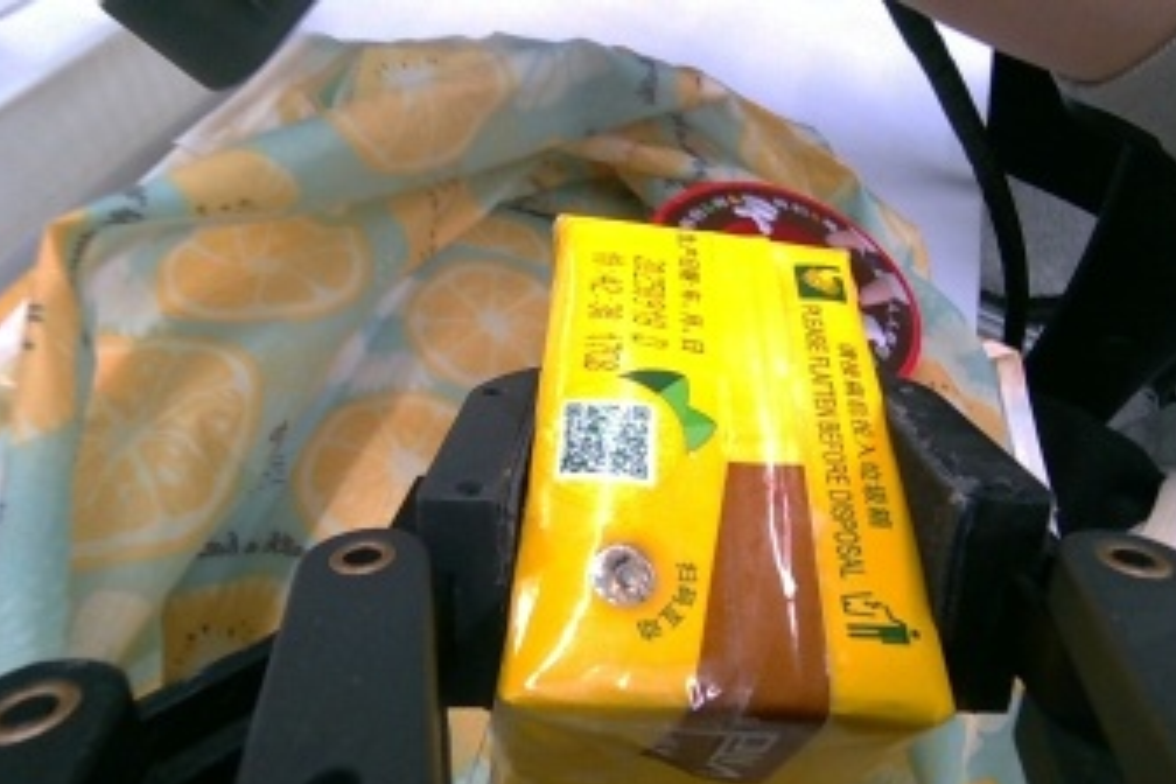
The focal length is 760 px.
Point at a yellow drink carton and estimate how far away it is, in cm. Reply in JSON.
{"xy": [726, 663], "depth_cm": 7.0}
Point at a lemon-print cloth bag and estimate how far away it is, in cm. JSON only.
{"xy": [183, 414], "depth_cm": 14.0}
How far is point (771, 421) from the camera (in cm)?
8.9
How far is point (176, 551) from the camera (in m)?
0.132
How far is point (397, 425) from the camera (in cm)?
20.3
